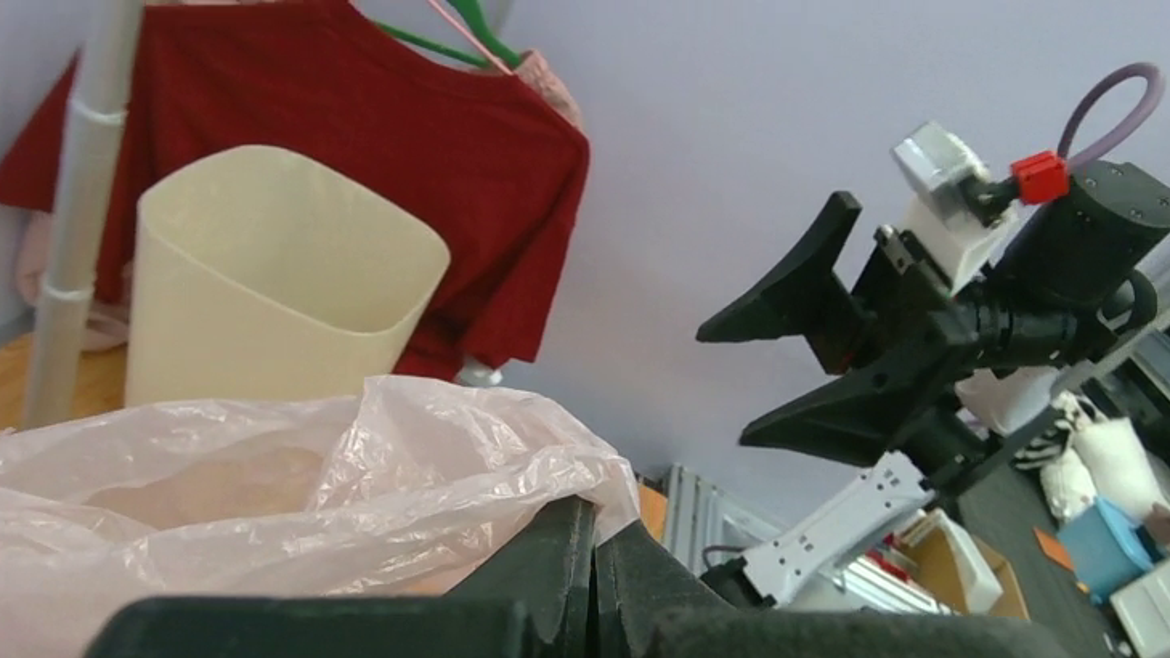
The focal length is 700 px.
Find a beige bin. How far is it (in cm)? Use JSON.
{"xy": [286, 268], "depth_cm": 68.6}
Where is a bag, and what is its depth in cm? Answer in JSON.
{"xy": [239, 474], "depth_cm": 15.7}
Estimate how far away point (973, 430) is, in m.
0.628
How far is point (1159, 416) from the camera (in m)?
4.308
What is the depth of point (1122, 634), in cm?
330.4
